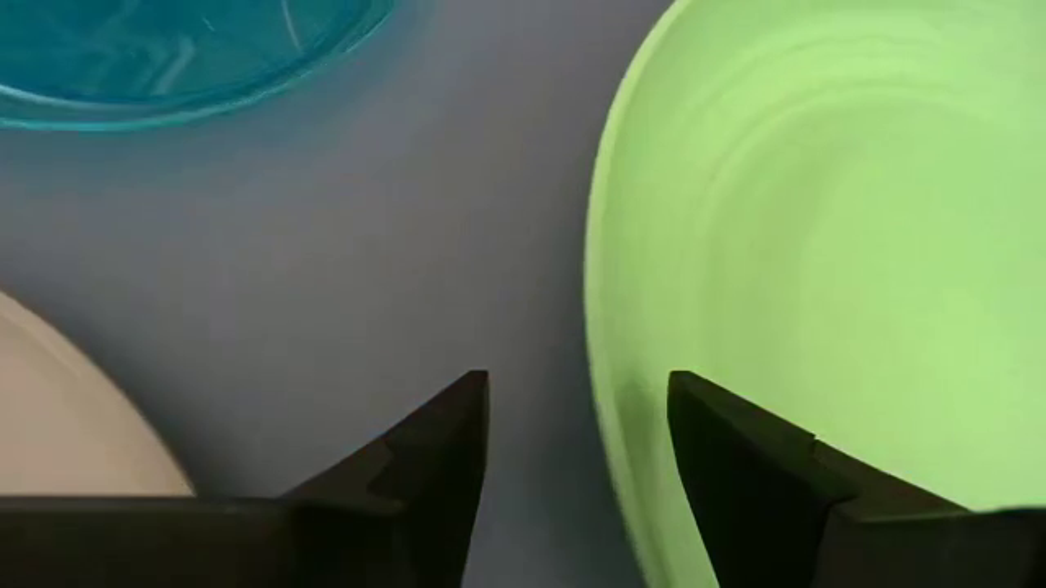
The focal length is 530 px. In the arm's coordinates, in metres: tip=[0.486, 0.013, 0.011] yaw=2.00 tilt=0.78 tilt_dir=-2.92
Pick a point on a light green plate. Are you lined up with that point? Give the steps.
Light green plate: at (814, 270)
Going straight down, the gripper lands at: (555, 409)
Error right in the image ≈ 0.072 m
Error up in the image ≈ 0.039 m
Image right, in the arm's axes = (cos(yaw), sin(yaw)) = (cos(2.00), sin(2.00)) = (-0.416, 0.909)
Image up, in the arm's axes = (-sin(yaw), cos(yaw)) = (-0.909, -0.416)
Move = error right × image right + error up × image up = 0.072 × (-0.416, 0.909) + 0.039 × (-0.909, -0.416) = (-0.065, 0.049) m
Target = tip + move = (0.486, 0.013) + (-0.065, 0.049) = (0.421, 0.062) m
Distance to move = √((-0.065)² + 0.049²) = 0.081 m
Lined up (within 0.02 m)? 0.081 ≥ 0.02, so no
